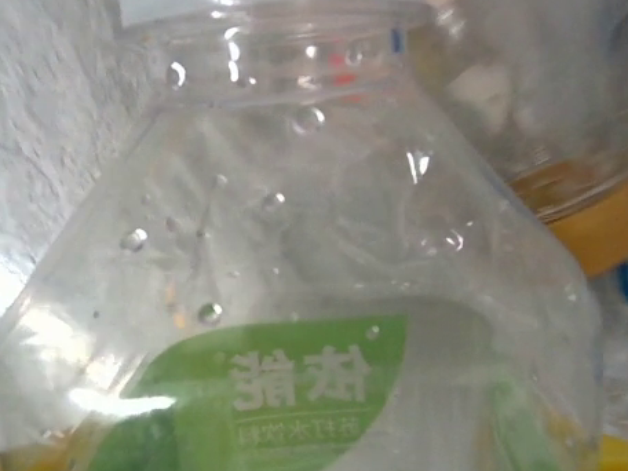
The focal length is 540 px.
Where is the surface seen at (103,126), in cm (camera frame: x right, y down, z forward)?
(-5.9, -3.1, 15.2)

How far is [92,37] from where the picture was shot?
0.15 meters

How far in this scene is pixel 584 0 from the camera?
15.7 centimetres

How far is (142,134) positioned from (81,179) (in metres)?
0.02

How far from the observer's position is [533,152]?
0.526 ft

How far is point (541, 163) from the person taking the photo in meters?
0.16

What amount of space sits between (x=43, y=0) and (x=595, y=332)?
0.19m

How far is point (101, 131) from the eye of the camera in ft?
0.50

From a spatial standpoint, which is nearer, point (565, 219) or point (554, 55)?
point (565, 219)

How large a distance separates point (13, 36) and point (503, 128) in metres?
0.14

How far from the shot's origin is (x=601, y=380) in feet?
0.55

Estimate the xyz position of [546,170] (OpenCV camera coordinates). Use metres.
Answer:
(0.070, -0.020, 0.161)

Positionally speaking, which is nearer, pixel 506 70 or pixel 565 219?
pixel 565 219

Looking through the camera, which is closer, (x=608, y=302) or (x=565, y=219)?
(x=565, y=219)

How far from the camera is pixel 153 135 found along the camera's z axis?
0.478 ft

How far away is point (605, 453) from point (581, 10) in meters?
0.14

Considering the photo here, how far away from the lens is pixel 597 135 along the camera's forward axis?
0.16 metres
